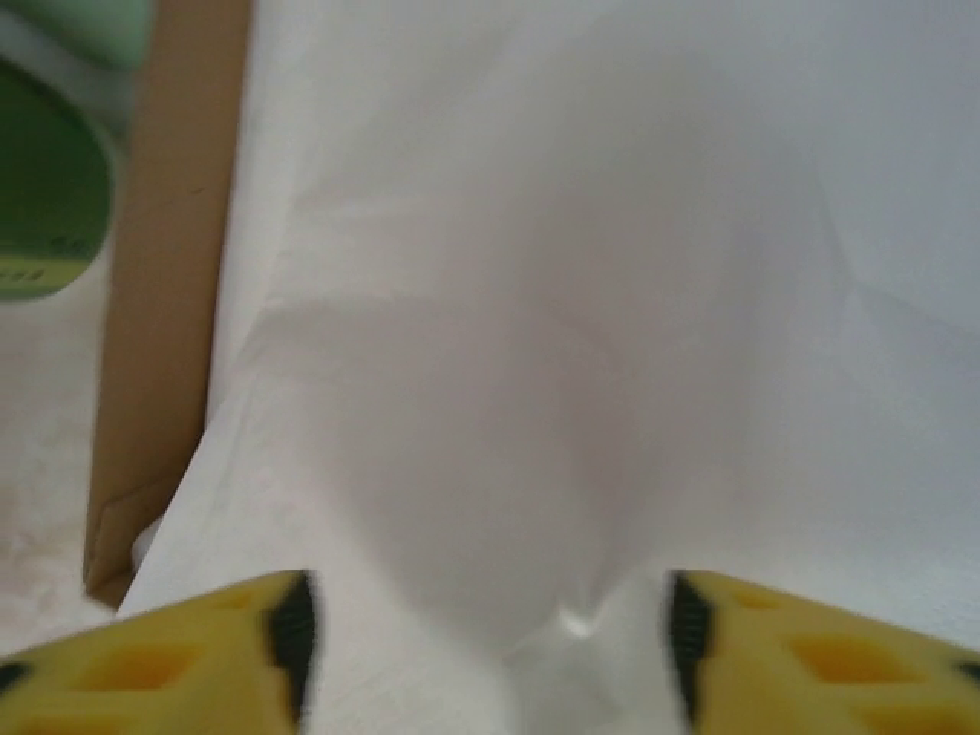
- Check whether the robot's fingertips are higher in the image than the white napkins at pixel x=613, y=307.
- No.
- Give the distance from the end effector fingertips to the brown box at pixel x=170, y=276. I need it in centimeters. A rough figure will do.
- About 12 cm.
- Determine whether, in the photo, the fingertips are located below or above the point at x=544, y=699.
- The fingertips appear above the point at x=544, y=699 in the photo.
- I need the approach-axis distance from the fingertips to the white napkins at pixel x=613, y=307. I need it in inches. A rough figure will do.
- 4 in forward.
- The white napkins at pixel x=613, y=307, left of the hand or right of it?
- It's right for the white napkins at pixel x=613, y=307.
